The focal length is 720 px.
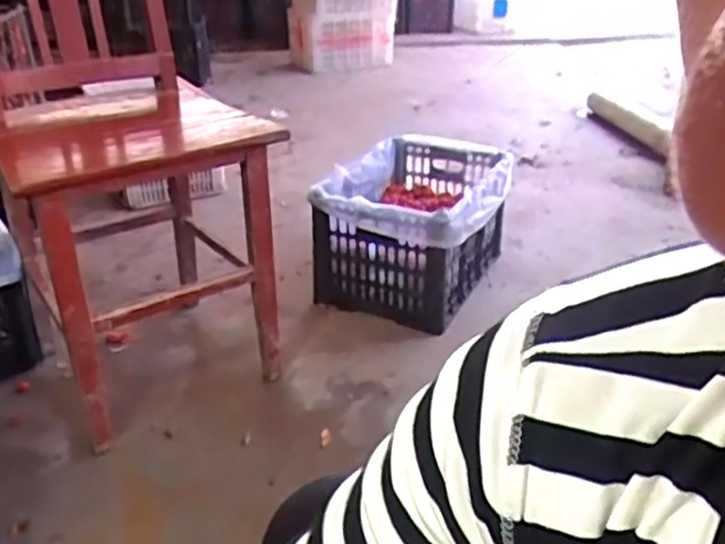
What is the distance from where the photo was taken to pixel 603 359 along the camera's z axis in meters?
0.233

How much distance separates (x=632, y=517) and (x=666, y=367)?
46 mm

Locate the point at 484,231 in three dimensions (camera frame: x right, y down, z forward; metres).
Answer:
(0.313, -0.103, 1.847)

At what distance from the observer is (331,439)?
4.386ft

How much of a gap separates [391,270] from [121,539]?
2.570 feet

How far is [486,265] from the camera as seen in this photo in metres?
1.874

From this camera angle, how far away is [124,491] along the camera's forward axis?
3.853 ft

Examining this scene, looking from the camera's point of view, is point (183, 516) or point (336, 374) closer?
point (183, 516)

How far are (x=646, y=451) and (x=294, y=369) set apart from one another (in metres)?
1.407

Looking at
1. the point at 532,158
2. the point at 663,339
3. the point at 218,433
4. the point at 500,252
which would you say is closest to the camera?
the point at 663,339

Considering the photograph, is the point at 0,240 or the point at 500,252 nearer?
the point at 0,240

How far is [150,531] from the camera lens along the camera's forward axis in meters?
1.119

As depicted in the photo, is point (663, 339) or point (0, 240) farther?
point (0, 240)

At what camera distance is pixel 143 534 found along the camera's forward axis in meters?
1.115

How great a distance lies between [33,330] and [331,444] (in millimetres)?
675

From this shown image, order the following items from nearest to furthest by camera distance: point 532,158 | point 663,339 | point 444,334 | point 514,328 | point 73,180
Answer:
point 663,339 → point 514,328 → point 73,180 → point 444,334 → point 532,158

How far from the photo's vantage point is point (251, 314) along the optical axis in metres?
1.758

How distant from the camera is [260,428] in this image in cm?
133.0

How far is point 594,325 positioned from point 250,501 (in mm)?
1053

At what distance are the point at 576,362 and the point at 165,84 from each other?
4.560ft

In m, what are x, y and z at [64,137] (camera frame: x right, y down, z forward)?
(-0.481, -0.217, 1.166)

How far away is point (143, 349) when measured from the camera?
5.011ft

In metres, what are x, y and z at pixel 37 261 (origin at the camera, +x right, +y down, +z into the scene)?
(-0.637, -0.021, 1.415)
